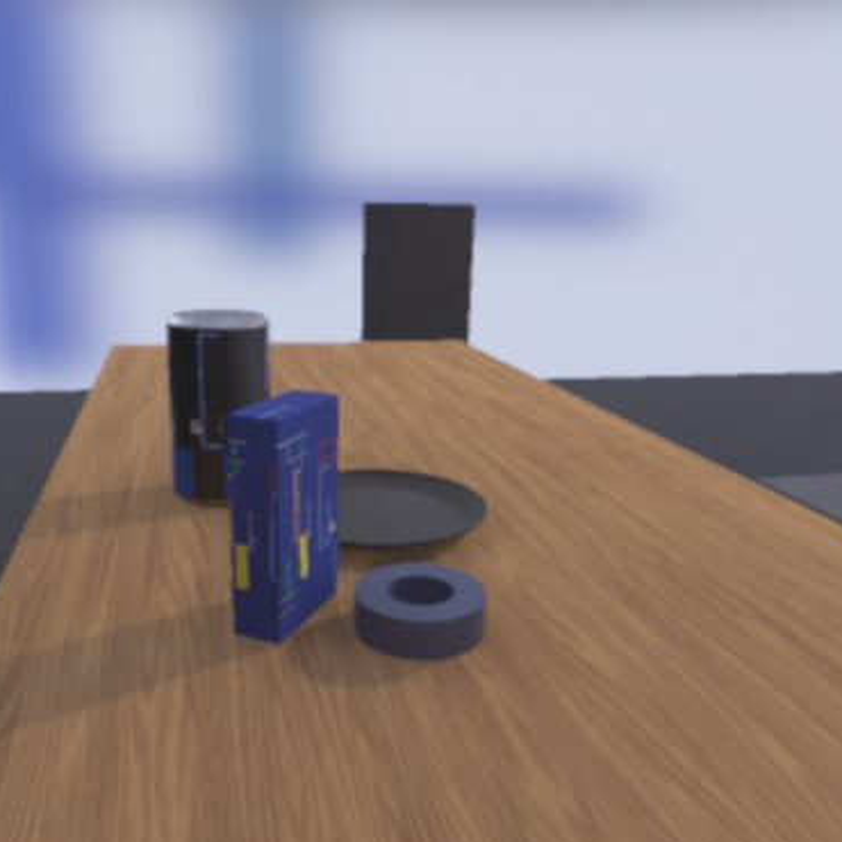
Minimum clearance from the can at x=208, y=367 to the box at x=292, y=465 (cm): 12.4 cm
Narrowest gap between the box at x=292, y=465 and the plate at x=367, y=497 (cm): 3.7 cm
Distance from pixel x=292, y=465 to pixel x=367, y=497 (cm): 20.5 cm
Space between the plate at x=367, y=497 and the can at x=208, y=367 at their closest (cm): 1.2 cm
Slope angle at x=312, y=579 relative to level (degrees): 90 degrees
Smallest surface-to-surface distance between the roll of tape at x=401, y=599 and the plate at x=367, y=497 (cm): 4.3 cm
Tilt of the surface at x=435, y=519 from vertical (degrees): 90 degrees
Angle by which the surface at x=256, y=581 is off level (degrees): 90 degrees
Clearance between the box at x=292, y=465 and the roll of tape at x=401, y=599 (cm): 2.0 cm
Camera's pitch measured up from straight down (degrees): 76 degrees
